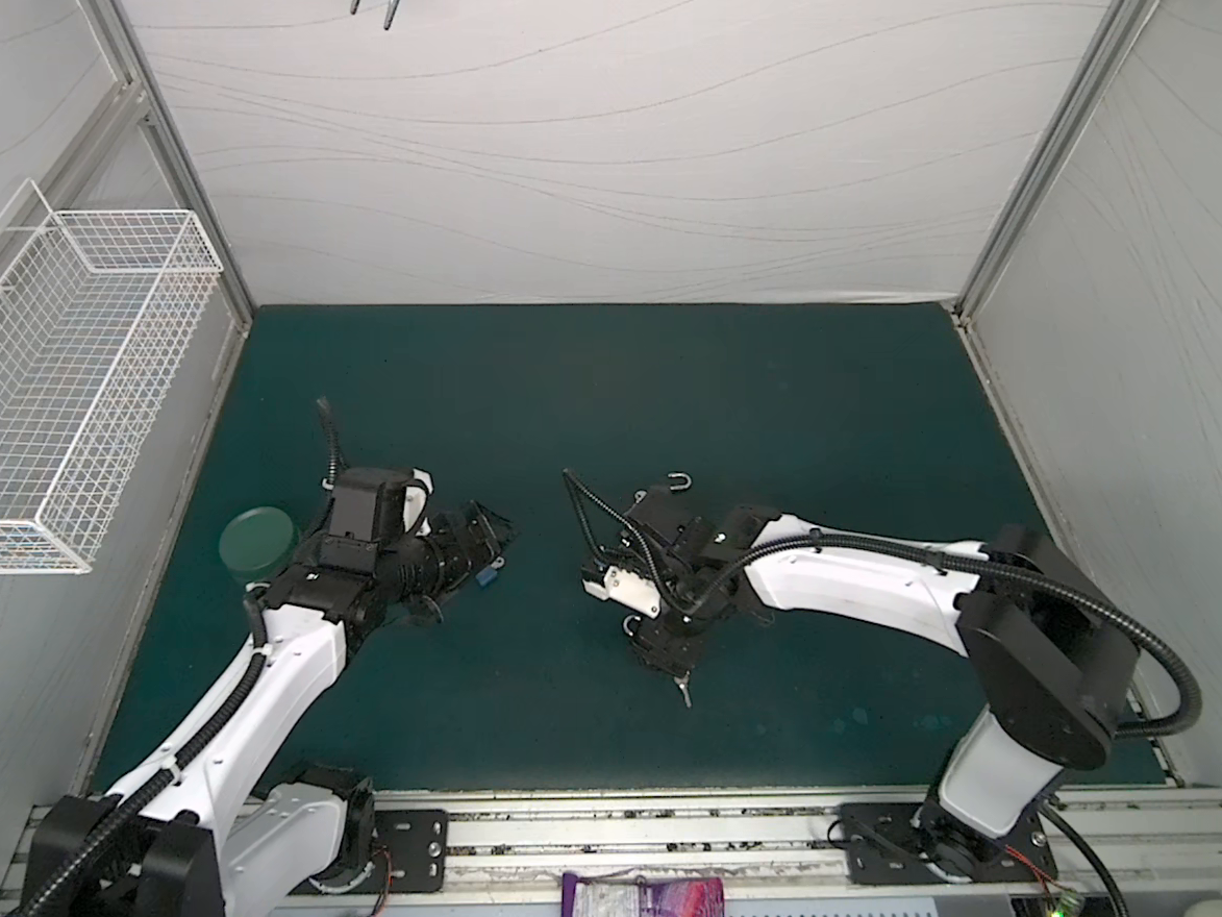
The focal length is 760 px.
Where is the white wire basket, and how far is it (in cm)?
(10, 430), 69.6 cm
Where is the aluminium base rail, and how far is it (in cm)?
(518, 841), 76.5 cm
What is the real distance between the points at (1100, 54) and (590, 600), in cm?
90.1
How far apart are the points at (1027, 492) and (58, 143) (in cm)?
126.4
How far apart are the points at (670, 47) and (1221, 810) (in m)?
1.038
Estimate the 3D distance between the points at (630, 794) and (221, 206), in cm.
94.9
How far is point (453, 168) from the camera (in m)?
1.092
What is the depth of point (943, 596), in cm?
50.0
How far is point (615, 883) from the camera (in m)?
0.736
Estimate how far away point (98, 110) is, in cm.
89.5
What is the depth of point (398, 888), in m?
0.725
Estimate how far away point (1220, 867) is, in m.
0.747
